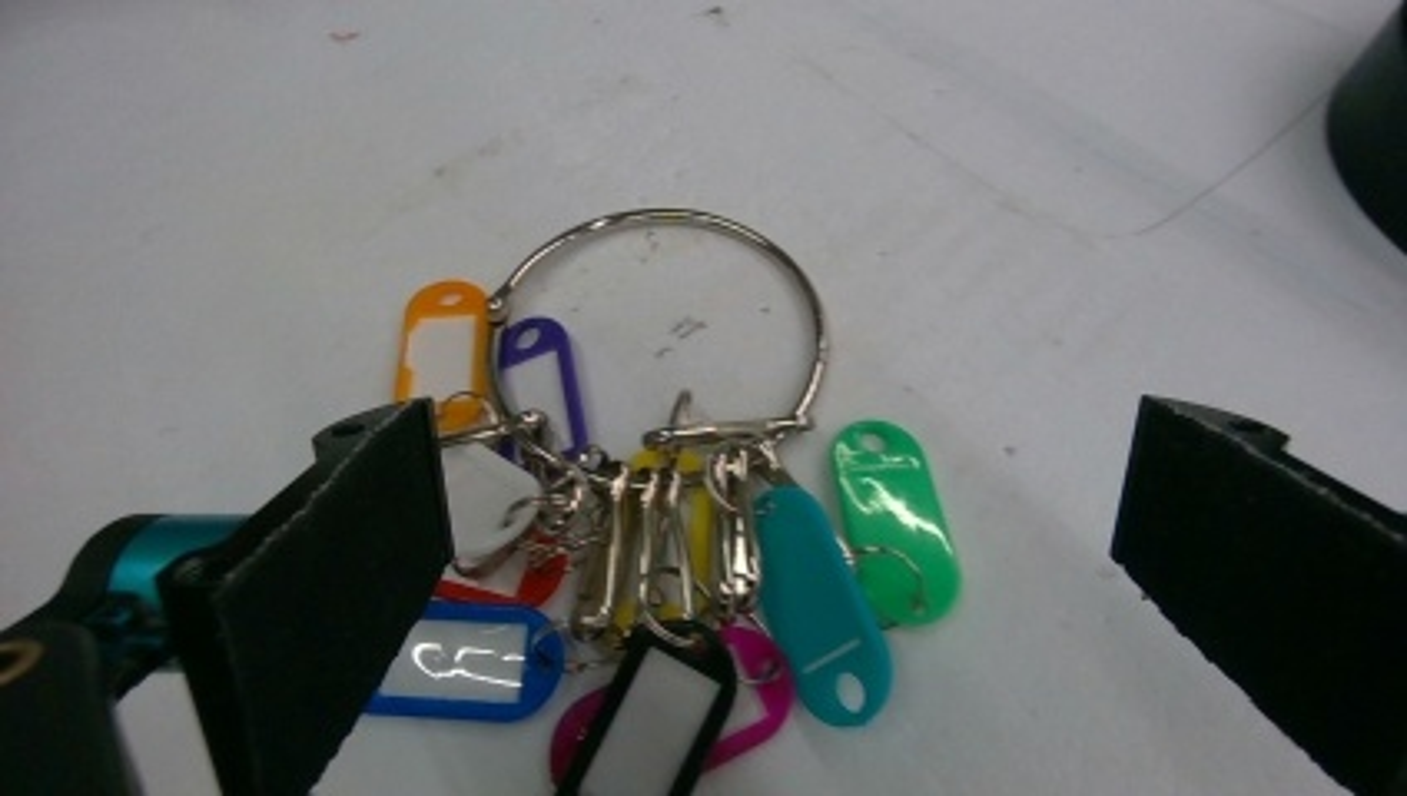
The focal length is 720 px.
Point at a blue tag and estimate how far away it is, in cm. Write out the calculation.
Pixel: (476, 671)
Opposite edges: (462, 719), (469, 603)
Size in the image = sqrt((469 - 462)^2 + (719 - 603)^2) = 116 px
Physical size ≈ 2.2 cm
Depth = focal length * physical size / size in the image = 720 * 2.2 / 116 = 13.7 cm
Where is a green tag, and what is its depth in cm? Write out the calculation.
Pixel: (890, 505)
Opposite edges: (867, 423), (922, 621)
Size in the image = sqrt((922 - 867)^2 + (621 - 423)^2) = 205 px
Physical size ≈ 4.6 cm
Depth = focal length * physical size / size in the image = 720 * 4.6 / 205 = 16.2 cm
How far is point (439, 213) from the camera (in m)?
0.213
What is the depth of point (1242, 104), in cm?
22.8
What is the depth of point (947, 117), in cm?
23.0
